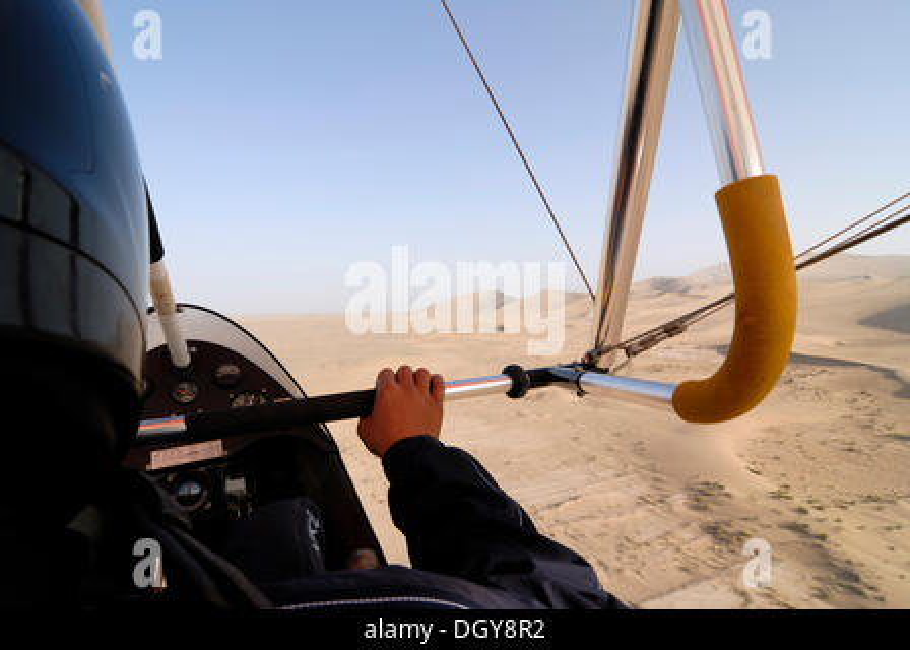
- depth from camera for the metal tube frame at pixel (482,391)
a. 110.9cm b. 66.5cm
- b
- depth from camera for pixel (33,183)
a. 13.9cm b. 28.9cm c. 9.6cm d. 20.0cm
- b
- depth from camera for pixel (368,417)
a. 31.1cm b. 57.6cm
- b
- depth from camera for pixel (640,145)
a. 57.4cm b. 26.8cm
- a
